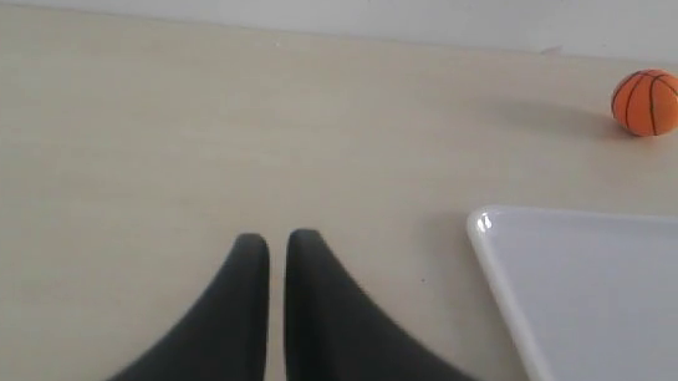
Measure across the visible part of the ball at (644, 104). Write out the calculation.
True size ~ 5.8 cm
Edges: (644, 70), (644, 136)
Apparent size = 136 - 70 = 66 px
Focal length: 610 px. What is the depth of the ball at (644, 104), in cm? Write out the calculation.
Depth = focal length * true size / apparent size = 610 * 5.8 / 66 = 53.6 cm
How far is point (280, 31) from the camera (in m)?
0.698
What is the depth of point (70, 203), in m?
0.411
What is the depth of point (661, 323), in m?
0.370
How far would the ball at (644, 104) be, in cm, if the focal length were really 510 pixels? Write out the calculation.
Depth = focal length * true size / apparent size = 510 * 5.8 / 66 = 44.8 cm
